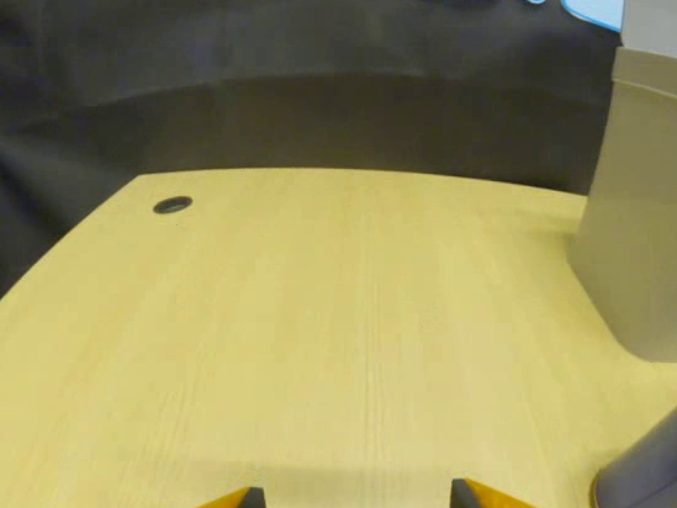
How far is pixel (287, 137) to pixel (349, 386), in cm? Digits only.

48.7

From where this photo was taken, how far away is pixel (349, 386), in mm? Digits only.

244

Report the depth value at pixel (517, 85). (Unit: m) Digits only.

0.486

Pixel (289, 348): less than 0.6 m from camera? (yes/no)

yes

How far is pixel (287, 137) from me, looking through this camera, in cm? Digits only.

60.7

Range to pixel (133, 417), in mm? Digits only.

214

